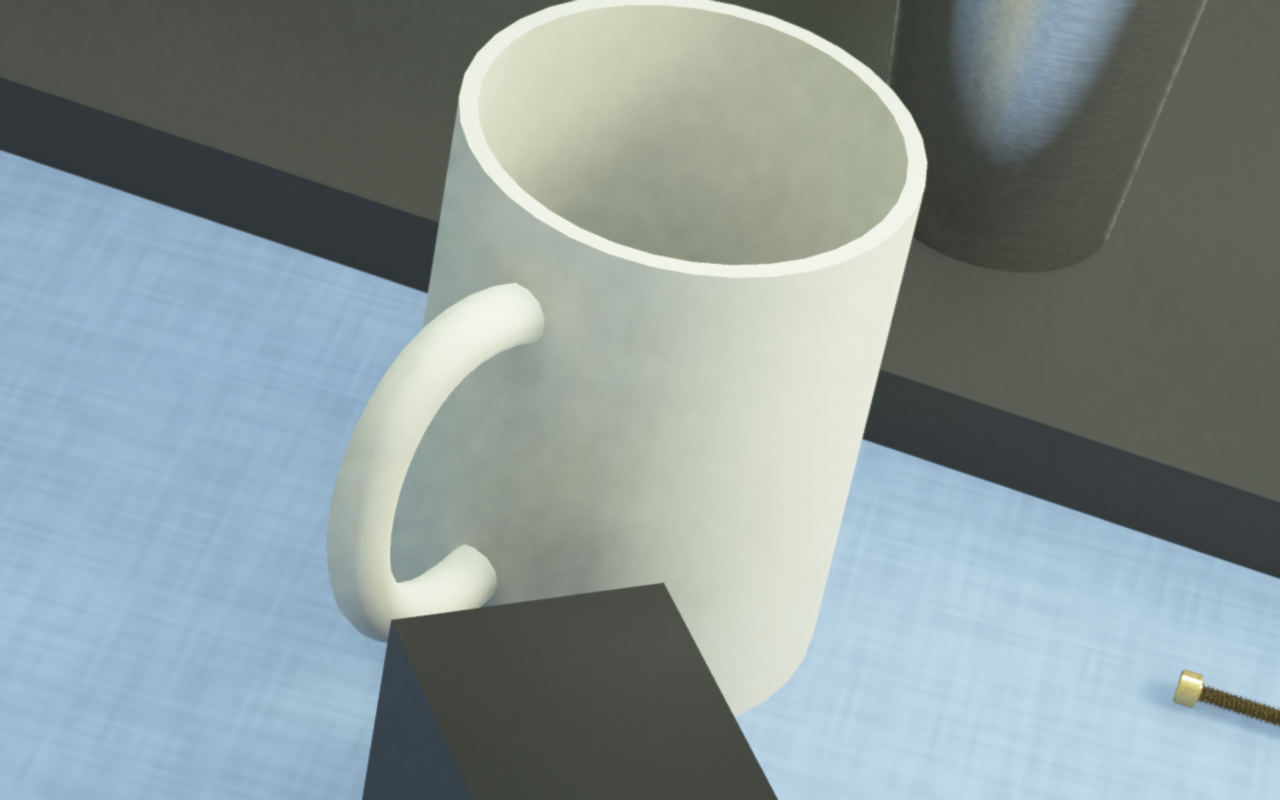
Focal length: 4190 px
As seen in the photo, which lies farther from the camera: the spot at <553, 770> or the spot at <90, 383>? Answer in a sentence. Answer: Given the spot at <553, 770> and the spot at <90, 383>, the farther one from the lens is the spot at <90, 383>.
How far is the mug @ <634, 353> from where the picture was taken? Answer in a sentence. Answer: The distance from the camera to the mug @ <634, 353> is 25.6 inches.
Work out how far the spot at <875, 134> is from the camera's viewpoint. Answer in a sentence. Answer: In camera coordinates, the spot at <875, 134> has a depth of 27.1 inches.
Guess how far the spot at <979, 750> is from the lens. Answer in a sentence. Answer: By my estimate, the spot at <979, 750> is 28.1 inches from the camera.
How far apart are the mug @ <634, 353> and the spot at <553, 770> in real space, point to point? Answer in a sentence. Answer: The 3D distance between the mug @ <634, 353> and the spot at <553, 770> comes to 2.7 inches.
